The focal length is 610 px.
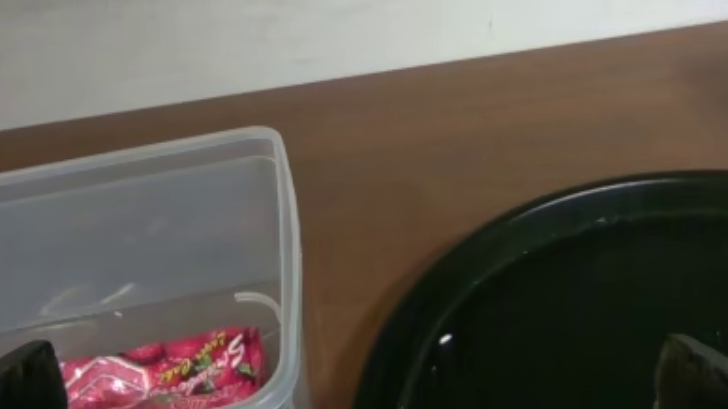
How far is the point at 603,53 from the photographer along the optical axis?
57.6 centimetres

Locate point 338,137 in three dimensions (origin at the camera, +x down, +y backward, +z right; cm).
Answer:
(-5.7, -51.3, -2.1)

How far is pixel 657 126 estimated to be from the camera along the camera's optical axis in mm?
459

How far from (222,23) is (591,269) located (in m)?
0.410

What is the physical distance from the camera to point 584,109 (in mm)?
494

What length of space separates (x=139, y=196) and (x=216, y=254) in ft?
0.183

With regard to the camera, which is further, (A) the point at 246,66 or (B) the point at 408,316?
(A) the point at 246,66

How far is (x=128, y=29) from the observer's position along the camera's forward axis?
0.571m

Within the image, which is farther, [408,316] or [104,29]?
[104,29]

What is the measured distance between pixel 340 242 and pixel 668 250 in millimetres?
194

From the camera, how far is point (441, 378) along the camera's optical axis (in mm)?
297

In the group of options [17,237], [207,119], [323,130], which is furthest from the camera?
[207,119]

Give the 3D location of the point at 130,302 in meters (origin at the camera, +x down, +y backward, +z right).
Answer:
(0.058, -0.371, -0.140)

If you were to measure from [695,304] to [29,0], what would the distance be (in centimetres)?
58.7

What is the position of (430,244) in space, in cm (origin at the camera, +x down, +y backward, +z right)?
(2.4, -38.4, 4.2)

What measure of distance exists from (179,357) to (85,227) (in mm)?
92

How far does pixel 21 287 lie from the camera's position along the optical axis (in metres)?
0.358

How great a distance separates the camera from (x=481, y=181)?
0.435 metres

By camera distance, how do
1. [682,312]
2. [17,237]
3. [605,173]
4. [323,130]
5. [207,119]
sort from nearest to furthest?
[682,312] → [17,237] → [605,173] → [323,130] → [207,119]

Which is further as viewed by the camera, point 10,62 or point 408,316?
point 10,62

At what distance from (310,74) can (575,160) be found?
28.6 centimetres

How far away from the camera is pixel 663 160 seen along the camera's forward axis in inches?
16.60

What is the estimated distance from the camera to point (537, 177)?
42.7 centimetres
